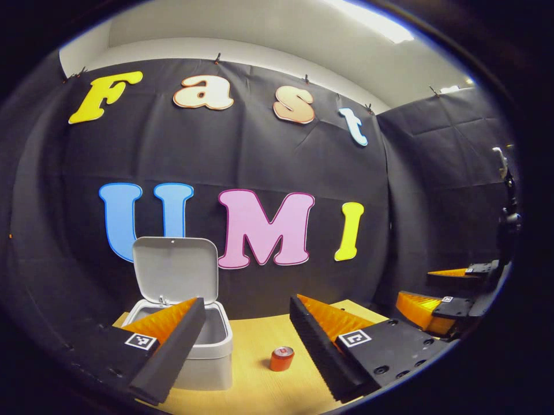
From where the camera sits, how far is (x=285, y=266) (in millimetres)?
700

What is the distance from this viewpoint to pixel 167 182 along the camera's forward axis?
0.516m

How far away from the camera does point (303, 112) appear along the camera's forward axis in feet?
2.339

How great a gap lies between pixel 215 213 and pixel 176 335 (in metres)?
0.545

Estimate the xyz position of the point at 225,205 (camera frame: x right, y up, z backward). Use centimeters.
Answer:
(-17.1, 0.8, -59.6)

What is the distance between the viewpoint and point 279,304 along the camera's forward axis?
0.721 m

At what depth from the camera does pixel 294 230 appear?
0.694 meters

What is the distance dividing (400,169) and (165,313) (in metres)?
1.187

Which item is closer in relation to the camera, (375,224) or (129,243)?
(129,243)

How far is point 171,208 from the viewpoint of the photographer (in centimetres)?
52.2

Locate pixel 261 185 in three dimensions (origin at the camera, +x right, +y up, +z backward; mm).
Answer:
(-55, 90, -650)

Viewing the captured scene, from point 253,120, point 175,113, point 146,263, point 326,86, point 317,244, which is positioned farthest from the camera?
point 326,86

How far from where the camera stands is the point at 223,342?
0.222m

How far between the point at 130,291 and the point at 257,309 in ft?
1.768

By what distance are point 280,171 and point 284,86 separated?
1.602ft

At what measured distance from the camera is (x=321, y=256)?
76.1cm

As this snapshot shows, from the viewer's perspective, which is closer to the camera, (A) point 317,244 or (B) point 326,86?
(A) point 317,244
